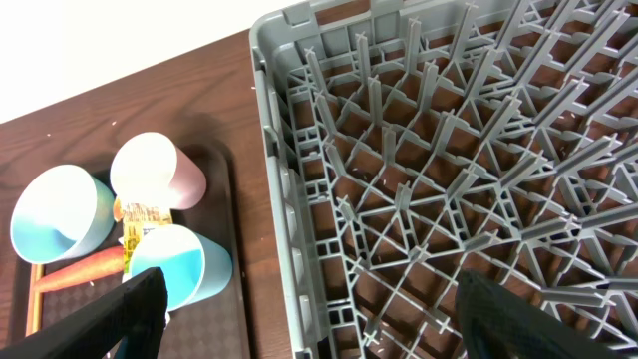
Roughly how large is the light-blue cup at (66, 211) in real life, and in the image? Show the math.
True size ≈ 12.4 cm
Edges: (21, 257), (98, 180)
Size in the image = √((98 − 21)² + (257 − 180)²) = 109 px
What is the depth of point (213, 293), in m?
0.335
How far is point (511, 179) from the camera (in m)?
0.297
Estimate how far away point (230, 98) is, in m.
0.440
